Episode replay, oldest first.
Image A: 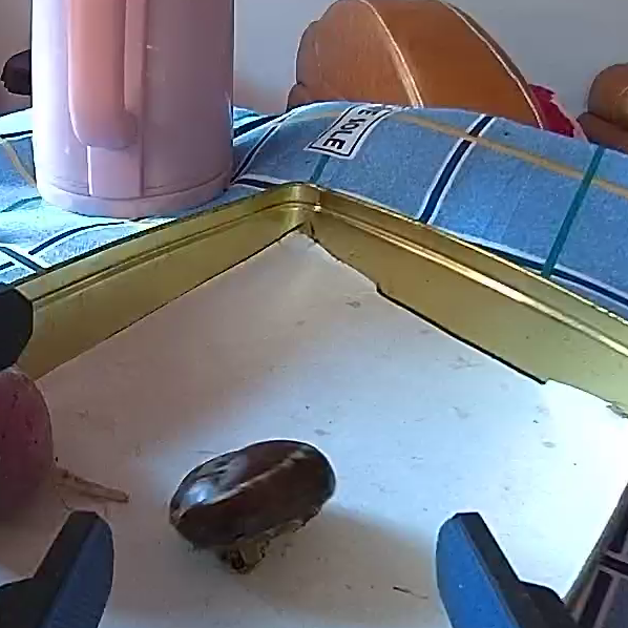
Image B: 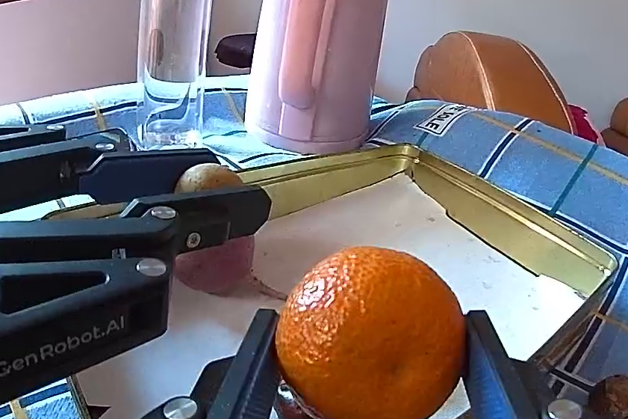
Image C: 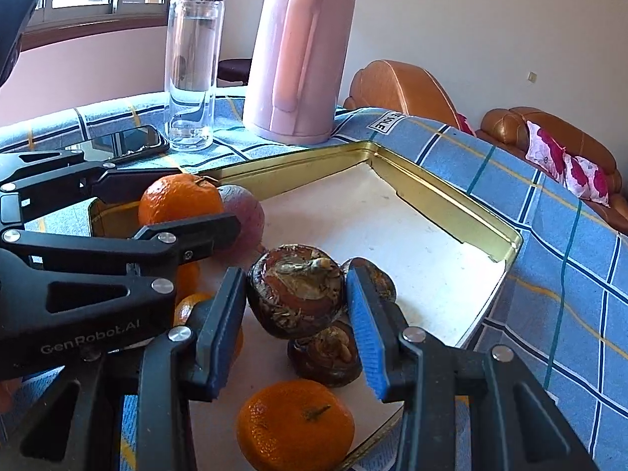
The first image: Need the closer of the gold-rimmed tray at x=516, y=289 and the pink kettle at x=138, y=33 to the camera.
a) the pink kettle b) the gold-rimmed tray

b

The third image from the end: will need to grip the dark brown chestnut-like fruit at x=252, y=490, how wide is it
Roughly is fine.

1 inch

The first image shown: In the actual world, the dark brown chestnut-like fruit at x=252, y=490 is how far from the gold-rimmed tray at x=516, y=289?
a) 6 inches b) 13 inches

a

